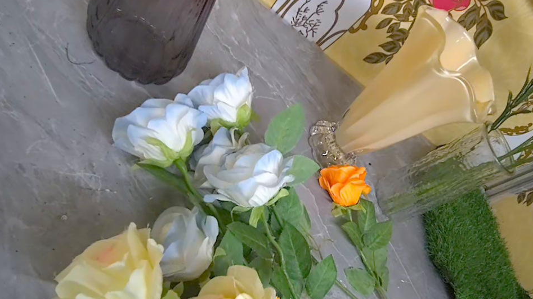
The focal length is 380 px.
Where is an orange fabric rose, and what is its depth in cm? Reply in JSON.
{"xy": [344, 182], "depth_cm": 53.2}
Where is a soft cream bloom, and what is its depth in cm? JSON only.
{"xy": [111, 281], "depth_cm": 24.0}
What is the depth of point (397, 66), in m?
0.451
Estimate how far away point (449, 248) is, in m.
0.666
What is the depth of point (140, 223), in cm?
35.1
